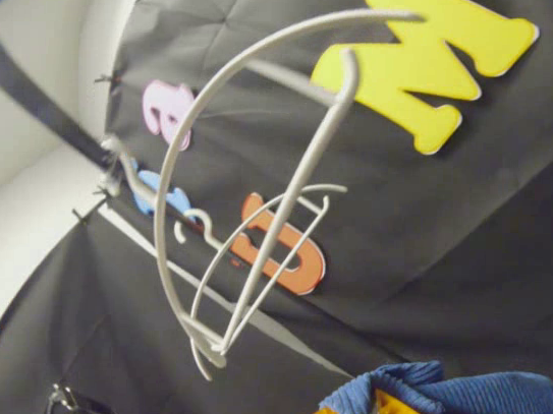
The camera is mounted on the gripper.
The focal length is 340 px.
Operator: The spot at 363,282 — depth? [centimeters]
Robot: Its depth is about 76.1 centimeters.
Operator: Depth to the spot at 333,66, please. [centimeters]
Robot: Its depth is about 57.2 centimeters.
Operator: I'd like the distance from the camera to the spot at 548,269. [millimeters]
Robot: 485 millimeters or so.
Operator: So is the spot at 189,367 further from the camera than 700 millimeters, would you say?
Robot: Yep.
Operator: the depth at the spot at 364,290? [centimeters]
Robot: Roughly 77.0 centimeters from the viewpoint.
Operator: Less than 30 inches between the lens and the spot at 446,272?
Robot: Yep.
